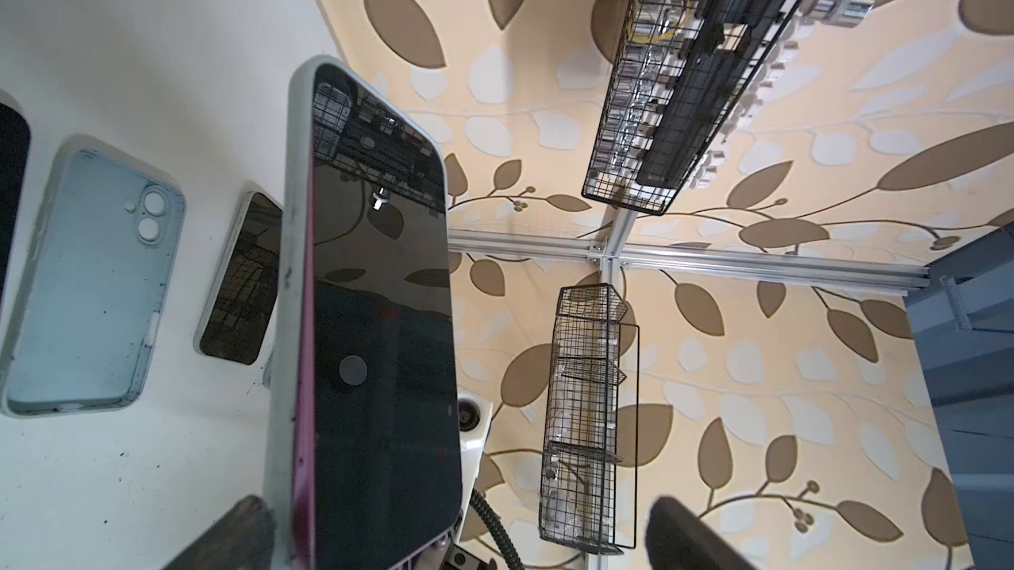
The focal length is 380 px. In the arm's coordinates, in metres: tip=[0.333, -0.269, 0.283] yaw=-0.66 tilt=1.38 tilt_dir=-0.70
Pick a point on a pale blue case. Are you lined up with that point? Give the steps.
Pale blue case: pixel (81, 337)
Going straight down, the gripper lands at: (339, 501)
Error right in the image ≈ 0.098 m (as if seen from straight overhead; perspective puts the point's pixel left of the landing spot)
Error up in the image ≈ -0.044 m (as if seen from straight overhead; perspective puts the point's pixel above the landing spot)
Image right, in the arm's axes = (cos(yaw), sin(yaw)) = (cos(-0.66), sin(-0.66)) = (0.790, -0.613)
Image up, in the arm's axes = (-sin(yaw), cos(yaw)) = (0.613, 0.790)
Move = error right × image right + error up × image up = 0.098 × (0.790, -0.613) + (-0.044) × (0.613, 0.790) = (0.050, -0.095) m
Goal = tip + move = (0.333, -0.269) + (0.050, -0.095) = (0.383, -0.364) m
Length of the move = √(0.050² + (-0.095)²) = 0.107 m
Lined up (within 0.02 m)? 0.107 ≥ 0.02, so no
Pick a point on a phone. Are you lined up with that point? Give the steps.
Phone: pixel (365, 474)
Going straight down, the gripper lands at: (339, 501)
Error right in the image ≈ 0.010 m
Error up in the image ≈ -0.002 m
Image right, in the arm's axes = (cos(yaw), sin(yaw)) = (cos(-0.66), sin(-0.66)) = (0.790, -0.613)
Image up, in the arm's axes = (-sin(yaw), cos(yaw)) = (0.613, 0.790)
Move = error right × image right + error up × image up = 0.010 × (0.790, -0.613) + (-0.002) × (0.613, 0.790) = (0.007, -0.008) m
Goal = tip + move = (0.333, -0.269) + (0.007, -0.008) = (0.340, -0.277) m
Length of the move = √(0.007² + (-0.008)²) = 0.011 m
Lined up (within 0.02 m)? 0.011 < 0.02, so yes
